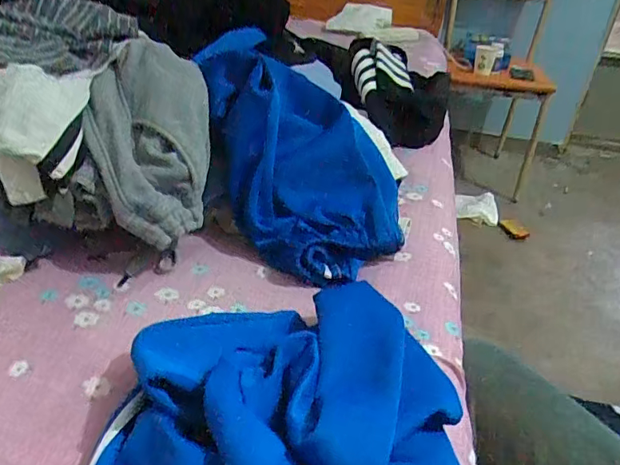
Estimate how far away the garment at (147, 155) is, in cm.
61.9
